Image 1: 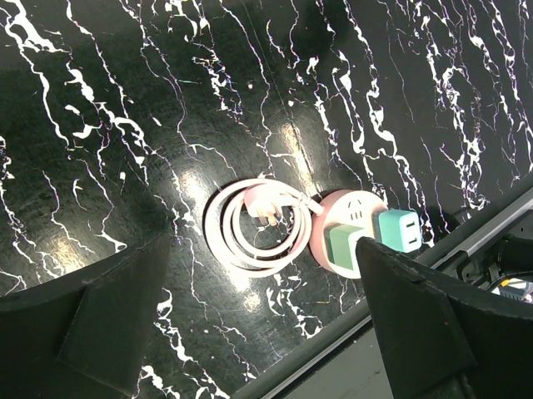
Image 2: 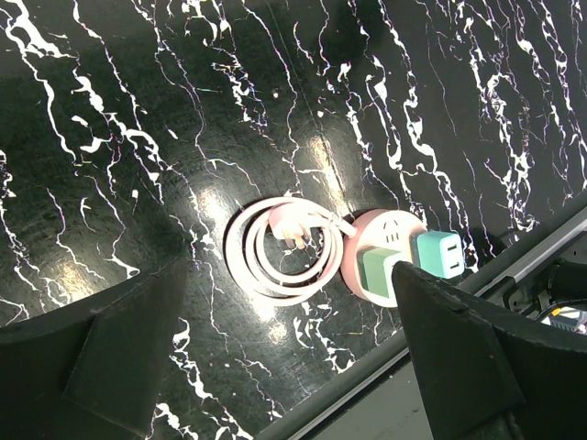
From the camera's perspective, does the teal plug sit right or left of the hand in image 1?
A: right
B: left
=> A: right
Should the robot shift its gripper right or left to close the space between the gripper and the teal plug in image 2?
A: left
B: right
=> B: right
